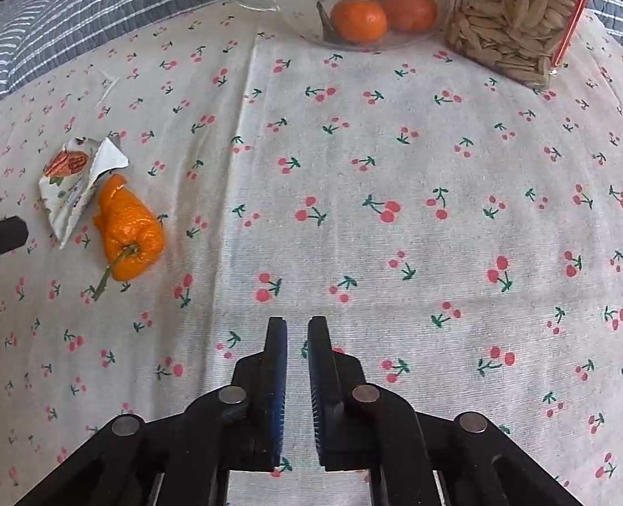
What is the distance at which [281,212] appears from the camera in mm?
175

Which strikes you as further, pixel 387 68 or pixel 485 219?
pixel 387 68

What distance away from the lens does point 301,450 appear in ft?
0.444

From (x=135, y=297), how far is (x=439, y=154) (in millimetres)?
186

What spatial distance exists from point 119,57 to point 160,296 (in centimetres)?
24.8

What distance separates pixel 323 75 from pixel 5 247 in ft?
0.723

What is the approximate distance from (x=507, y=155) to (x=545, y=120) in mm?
48

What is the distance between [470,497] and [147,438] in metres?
0.071

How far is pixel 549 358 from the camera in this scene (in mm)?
131

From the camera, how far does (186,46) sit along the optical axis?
0.240 meters

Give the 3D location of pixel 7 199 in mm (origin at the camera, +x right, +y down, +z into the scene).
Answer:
(-284, -47, 229)

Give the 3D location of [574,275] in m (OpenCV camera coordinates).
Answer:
(0.136, 0.013, 0.141)

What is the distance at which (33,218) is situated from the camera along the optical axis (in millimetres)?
214

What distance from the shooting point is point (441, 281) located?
15.2 centimetres

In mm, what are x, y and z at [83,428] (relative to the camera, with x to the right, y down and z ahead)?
(-135, 108, 155)

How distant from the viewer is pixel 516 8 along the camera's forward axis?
0.464ft

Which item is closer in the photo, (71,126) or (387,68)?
(387,68)

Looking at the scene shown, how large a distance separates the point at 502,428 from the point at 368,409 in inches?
3.93

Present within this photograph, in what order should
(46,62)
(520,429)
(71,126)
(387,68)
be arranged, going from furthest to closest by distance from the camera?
(46,62)
(71,126)
(387,68)
(520,429)

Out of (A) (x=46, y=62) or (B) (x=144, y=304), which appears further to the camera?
(A) (x=46, y=62)

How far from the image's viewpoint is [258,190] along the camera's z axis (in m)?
0.181

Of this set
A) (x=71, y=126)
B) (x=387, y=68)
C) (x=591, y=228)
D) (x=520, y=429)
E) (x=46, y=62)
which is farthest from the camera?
(x=46, y=62)

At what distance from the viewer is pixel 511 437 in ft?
0.401
